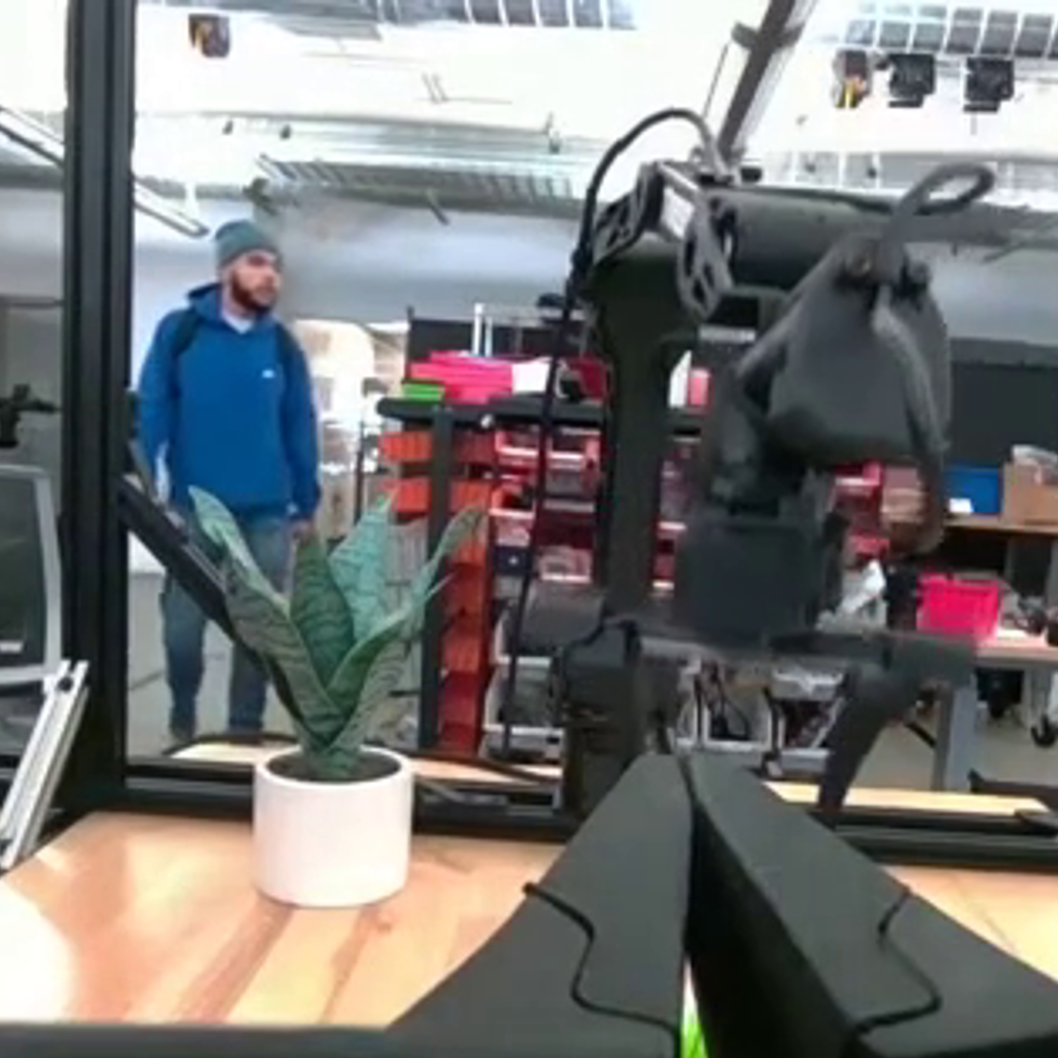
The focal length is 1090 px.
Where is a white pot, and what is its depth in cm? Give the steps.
Position in the image: (331, 827)
Edges: (254, 827), (409, 827)
Apparent span = 409 - 254 = 155 px
True span ≈ 9.2 cm
Depth = focal length * true span / apparent span = 1090 * 9.2 / 155 = 64.7 cm
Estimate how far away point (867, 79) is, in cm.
390.4
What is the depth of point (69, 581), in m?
0.752
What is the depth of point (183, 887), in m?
0.656
